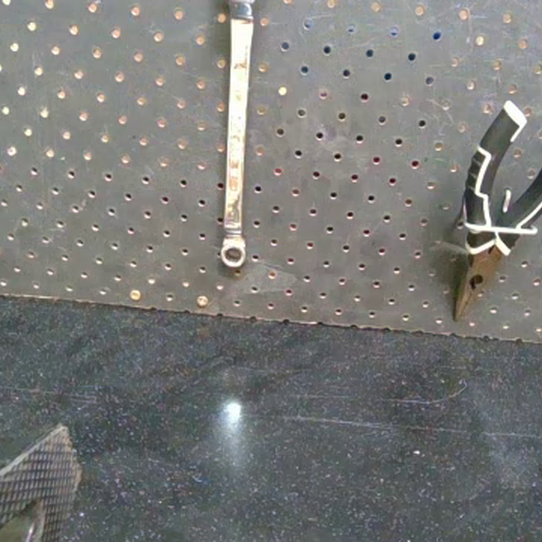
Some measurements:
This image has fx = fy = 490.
* **sideways move to the pegboard located at (53, 151):** 18.5 cm left
* **end effector approach distance the pegboard located at (53, 151):** 25.4 cm
